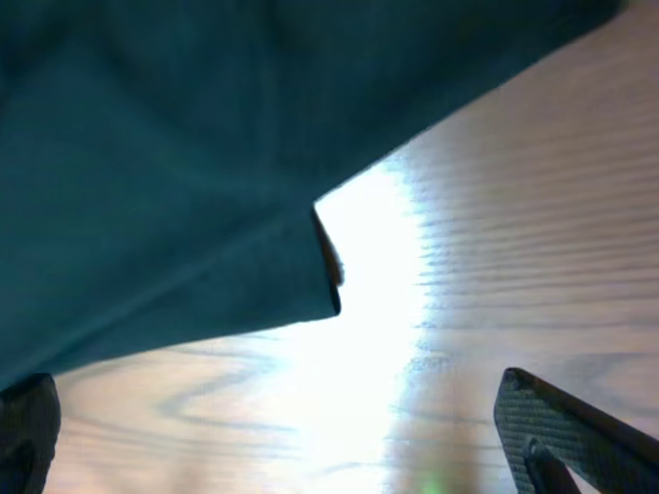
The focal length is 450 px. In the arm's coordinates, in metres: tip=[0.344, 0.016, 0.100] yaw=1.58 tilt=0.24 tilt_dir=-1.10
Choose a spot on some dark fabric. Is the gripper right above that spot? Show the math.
Dark fabric: at (95, 146)
Spot straight below the gripper: (330, 198)
Offset right in the image ≈ -0.105 m
Offset up in the image ≈ 0.016 m
Image right, in the arm's axes = (cos(yaw), sin(yaw)) = (cos(1.58), sin(1.58)) = (-0.009, 1.000)
Image up, in the arm's axes = (-sin(yaw), cos(yaw)) = (-1.000, -0.009)
Move = offset right × image right + offset up × image up = -0.105 × (-0.009, 1.000) + 0.016 × (-1.000, -0.009) = (-0.015, -0.105) m
New position = tip + move = (0.344, 0.016) + (-0.015, -0.105) = (0.329, -0.089) m
Distance to move = √((-0.015)² + (-0.105)²) = 0.106 m
Lined up (within 0.02 m)? 0.106 ≥ 0.02, so no
